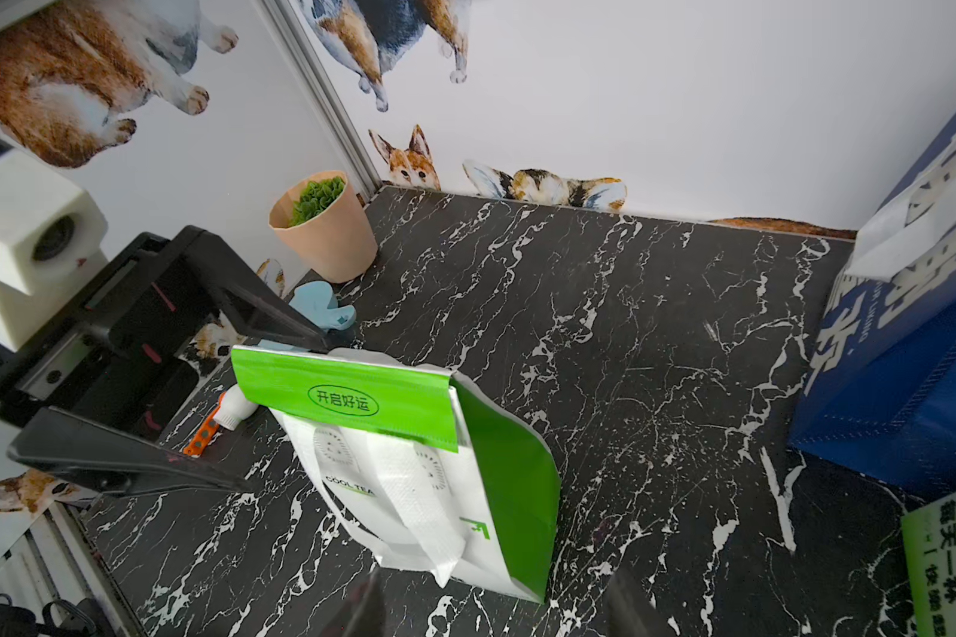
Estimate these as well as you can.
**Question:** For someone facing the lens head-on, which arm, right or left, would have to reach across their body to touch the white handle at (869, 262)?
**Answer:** Right

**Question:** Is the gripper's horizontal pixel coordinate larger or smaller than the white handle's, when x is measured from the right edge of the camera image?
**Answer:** Larger

